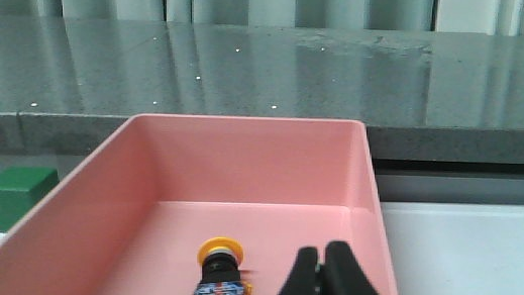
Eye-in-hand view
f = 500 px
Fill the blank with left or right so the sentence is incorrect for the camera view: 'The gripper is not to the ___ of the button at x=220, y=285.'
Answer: right
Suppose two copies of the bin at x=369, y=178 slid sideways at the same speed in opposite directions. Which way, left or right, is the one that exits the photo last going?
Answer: left
